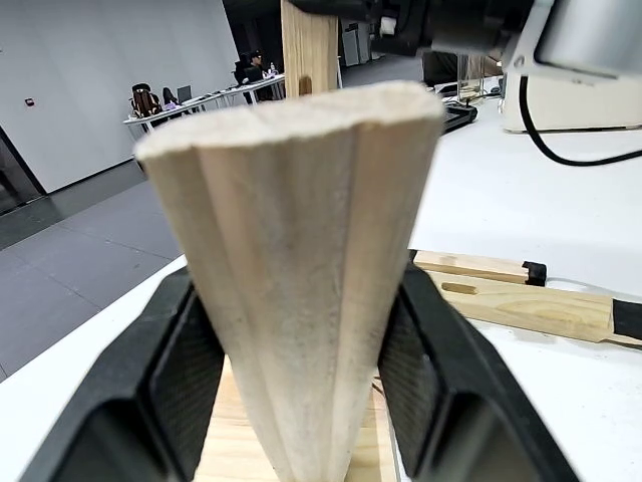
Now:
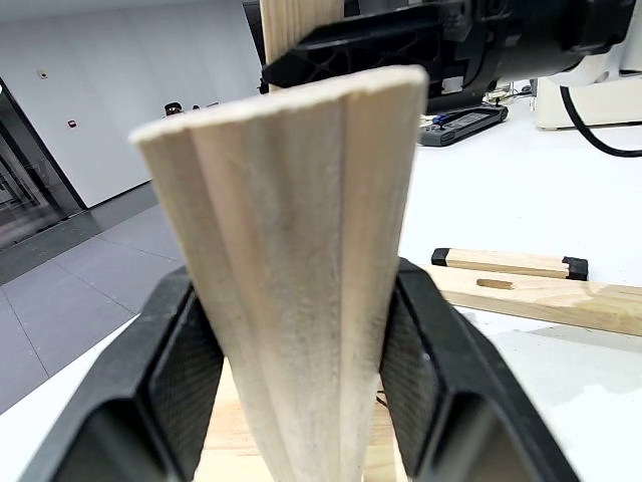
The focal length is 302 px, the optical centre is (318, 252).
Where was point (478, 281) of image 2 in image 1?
[443, 285]
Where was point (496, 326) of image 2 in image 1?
hidden
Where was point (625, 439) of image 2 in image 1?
[576, 445]
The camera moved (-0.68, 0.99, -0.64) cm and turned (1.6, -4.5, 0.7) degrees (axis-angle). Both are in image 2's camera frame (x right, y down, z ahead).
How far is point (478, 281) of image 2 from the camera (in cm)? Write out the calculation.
Same point in image 1: (443, 285)
Lens distortion: small
With the camera's turn undone = (443, 285) rotated by (-1.6, 4.5, -0.7) degrees = (473, 293)
Parallax in y = 293 - 281 = 12 px
Pixels from centre = 293 - 252 = 41 px
Depth = (focal length × move down - pixels from centre × move ahead) / parallax = (302 × 0.99 - 41 × (-0.64)) / 12 = (298.98 - (-26.24)) / 12 = 325.22 / 12 = 27.1 cm
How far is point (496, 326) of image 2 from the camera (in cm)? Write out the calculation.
Same point in image 1: hidden, so can't triangulate
Depth by eye ≈ 24.5 cm
